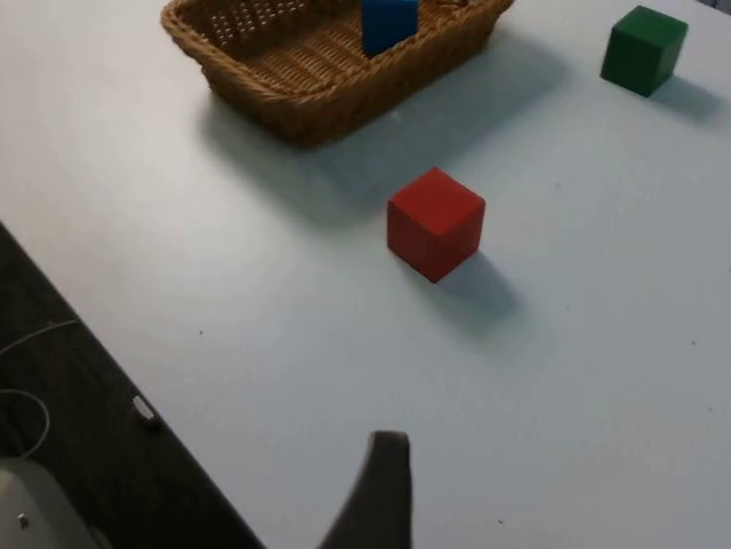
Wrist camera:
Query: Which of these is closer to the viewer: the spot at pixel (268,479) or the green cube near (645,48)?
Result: I'd say the spot at pixel (268,479).
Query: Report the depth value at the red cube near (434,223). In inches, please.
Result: About 18.3 in from the camera.
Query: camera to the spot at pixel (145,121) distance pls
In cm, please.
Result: The depth is 61.2 cm.
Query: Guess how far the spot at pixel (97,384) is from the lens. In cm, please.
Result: The depth is 139.5 cm.
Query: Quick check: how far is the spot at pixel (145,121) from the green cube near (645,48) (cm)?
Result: Looks like 43.4 cm.
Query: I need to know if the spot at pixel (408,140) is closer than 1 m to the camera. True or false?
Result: true
